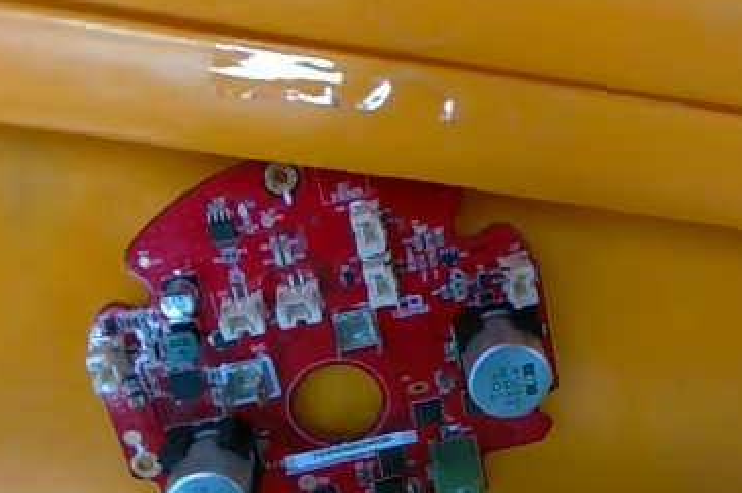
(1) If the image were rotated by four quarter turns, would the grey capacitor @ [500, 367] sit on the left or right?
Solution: right
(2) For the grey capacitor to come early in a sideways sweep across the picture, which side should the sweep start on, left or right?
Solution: right
